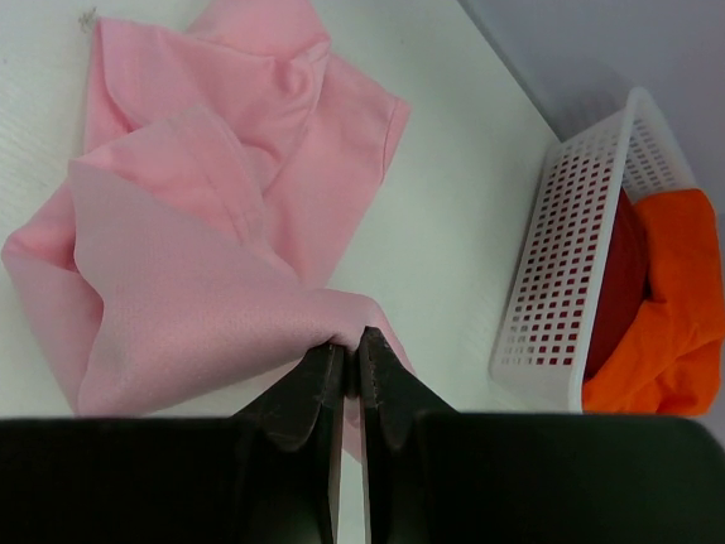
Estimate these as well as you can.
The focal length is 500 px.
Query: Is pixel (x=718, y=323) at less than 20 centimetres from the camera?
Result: No.
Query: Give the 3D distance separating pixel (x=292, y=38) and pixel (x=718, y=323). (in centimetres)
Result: ~51 centimetres.
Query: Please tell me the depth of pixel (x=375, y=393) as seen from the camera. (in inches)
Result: ~3 inches.
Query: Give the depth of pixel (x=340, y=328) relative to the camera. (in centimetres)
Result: ~13 centimetres.
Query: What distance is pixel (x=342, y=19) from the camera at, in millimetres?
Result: ~365 millimetres.
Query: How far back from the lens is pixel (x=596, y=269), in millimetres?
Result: ~409 millimetres.
